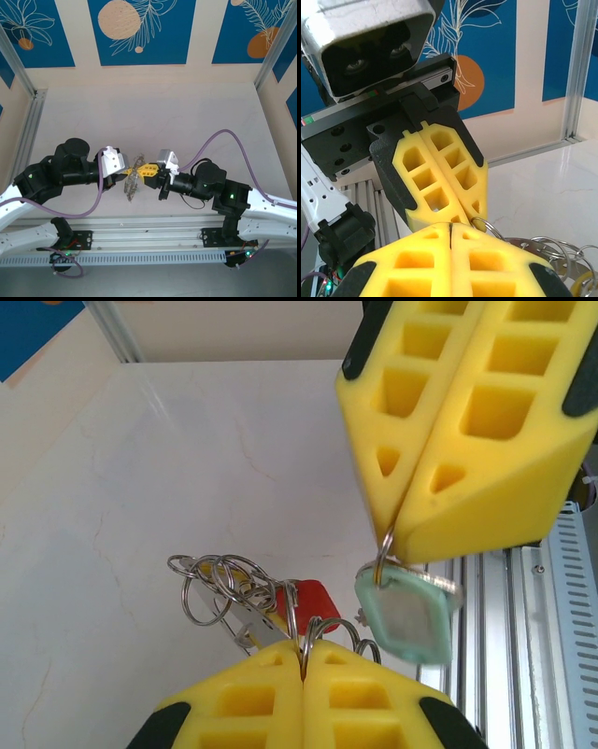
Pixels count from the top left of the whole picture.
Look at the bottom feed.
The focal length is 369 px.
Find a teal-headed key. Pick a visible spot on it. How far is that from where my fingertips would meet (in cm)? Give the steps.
Where the fingertips would meet: pixel (305, 661), depth ≈ 9.4 cm
Teal-headed key: pixel (408, 615), depth ≈ 8.4 cm
Ahead = object depth - fingertip depth = 8.4 - 9.4 = -1.0 cm
Right of the fingertips ≈ 2.3 cm
Down from the fingertips ≈ -1.4 cm
Straight-line distance = √(ahead² + right² + down²) = √((-1.0)² + 2.3² + (-1.4)²) = 2.9 cm
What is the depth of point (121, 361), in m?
0.85
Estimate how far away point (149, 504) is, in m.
0.57
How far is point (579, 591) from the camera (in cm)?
38.9
